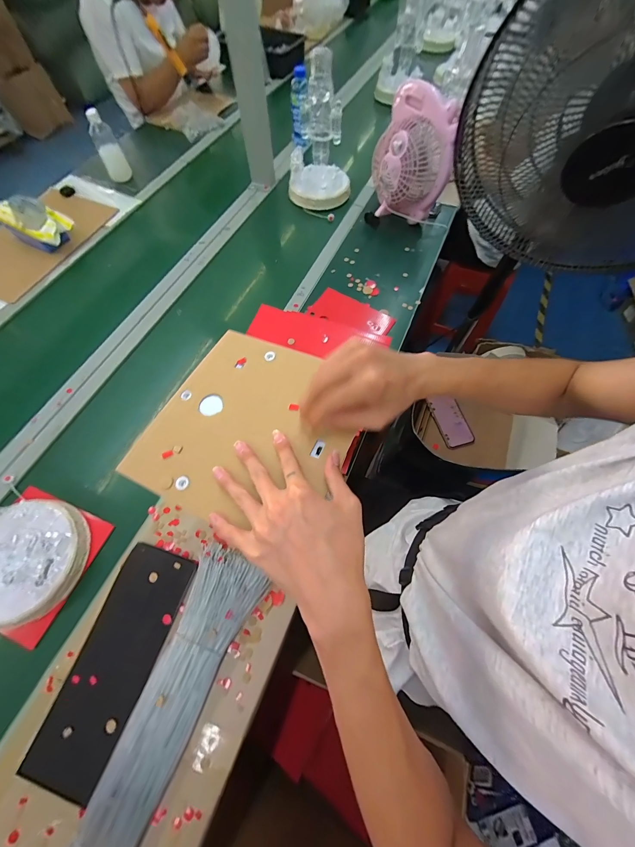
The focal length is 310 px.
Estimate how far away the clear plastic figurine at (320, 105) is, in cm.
95.0
